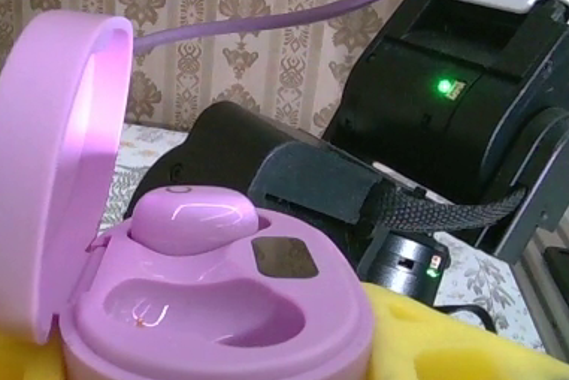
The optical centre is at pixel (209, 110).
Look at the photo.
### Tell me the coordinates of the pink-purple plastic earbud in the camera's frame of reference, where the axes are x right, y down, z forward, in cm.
(-0.5, 1.6, 8.6)

